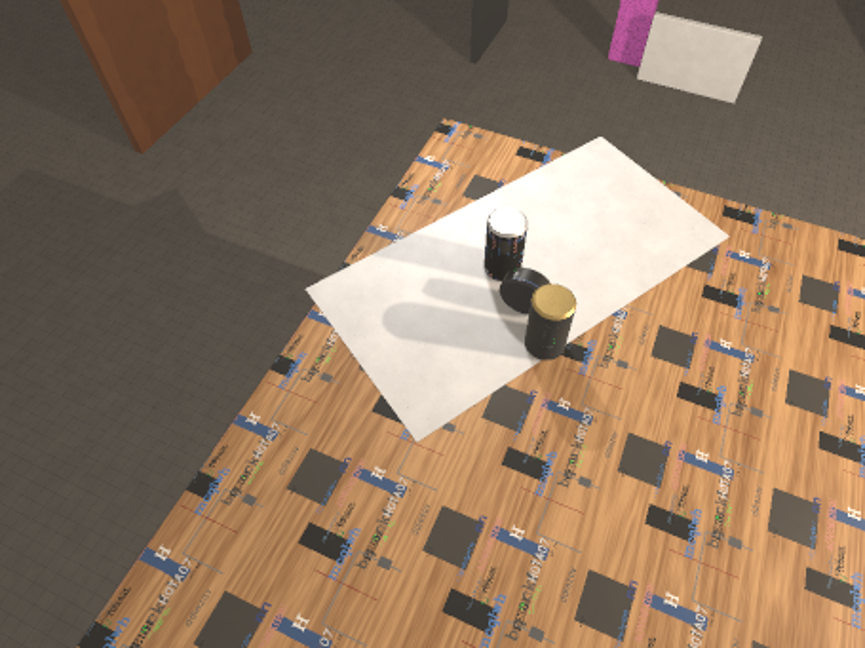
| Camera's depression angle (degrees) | 56 |
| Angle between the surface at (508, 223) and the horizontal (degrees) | 1 |
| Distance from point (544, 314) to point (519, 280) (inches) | 4.0 |
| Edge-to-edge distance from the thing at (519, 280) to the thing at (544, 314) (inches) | 0.4 |
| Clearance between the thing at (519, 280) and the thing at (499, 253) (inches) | 0.7 |
